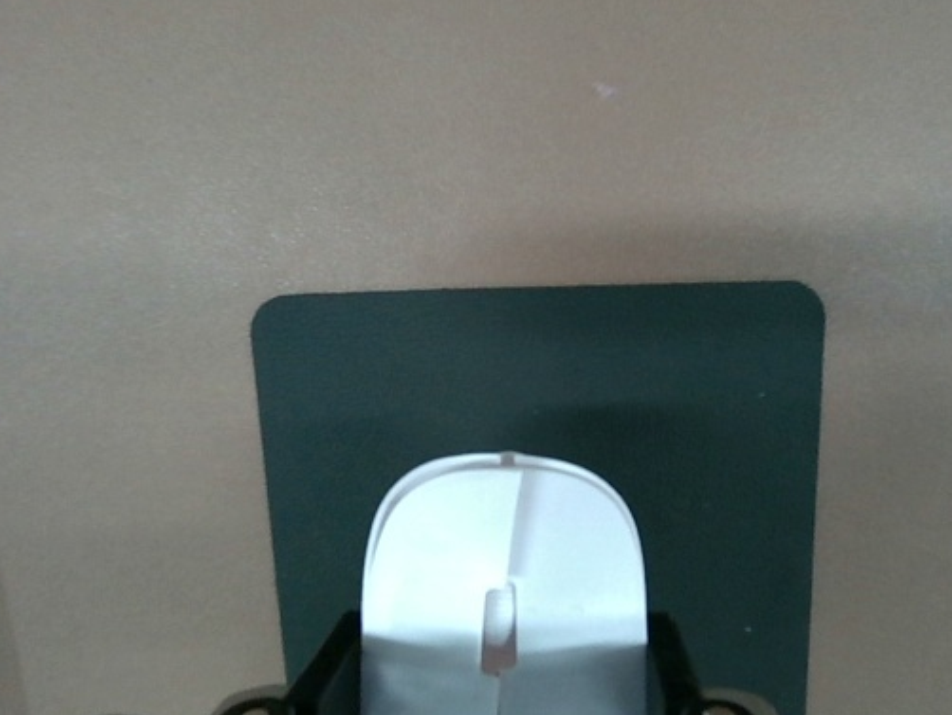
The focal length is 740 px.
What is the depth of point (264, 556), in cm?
22.1
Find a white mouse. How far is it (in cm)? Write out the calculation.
Location: (501, 638)
Opposite edges: (363, 648), (645, 648)
Apparent size = 645 − 363 = 282 px
True size ≈ 5.3 cm
Distance from the camera = focal length × true size / apparent size = 740 × 5.3 / 282 = 13.9 cm
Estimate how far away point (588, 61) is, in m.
0.20
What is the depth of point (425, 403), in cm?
21.4
